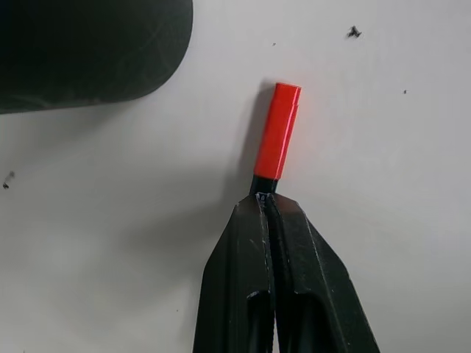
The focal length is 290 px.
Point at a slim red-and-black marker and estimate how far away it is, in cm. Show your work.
Pixel: (283, 107)
Edges: (263, 192), (289, 84)
Apparent size = √((289 − 263)² + (192 − 84)²) = 111 px
Real size ≈ 3.7 cm
Distance from the camera = focal length × real size ÷ apparent size = 290 × 3.7 ÷ 111 = 9.7 cm
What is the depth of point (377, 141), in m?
0.098
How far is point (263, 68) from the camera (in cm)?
9.7
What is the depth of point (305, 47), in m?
0.094
